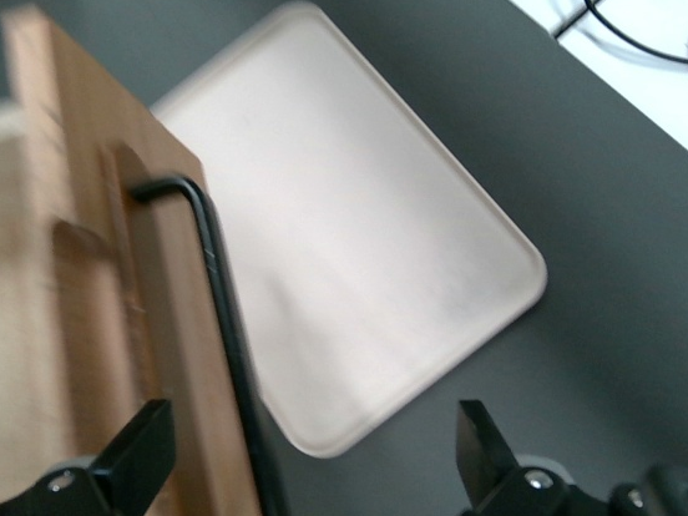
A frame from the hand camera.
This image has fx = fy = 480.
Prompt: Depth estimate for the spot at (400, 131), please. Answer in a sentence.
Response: The spot at (400, 131) sits 45.4cm from the camera.

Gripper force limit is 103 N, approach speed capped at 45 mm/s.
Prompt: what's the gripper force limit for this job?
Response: 103 N

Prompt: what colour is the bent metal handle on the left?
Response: The handle is black.

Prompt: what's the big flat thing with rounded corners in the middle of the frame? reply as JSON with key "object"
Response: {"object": "tray"}

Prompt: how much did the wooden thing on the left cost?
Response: can't tell from a photo

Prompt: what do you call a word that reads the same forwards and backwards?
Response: a palindrome

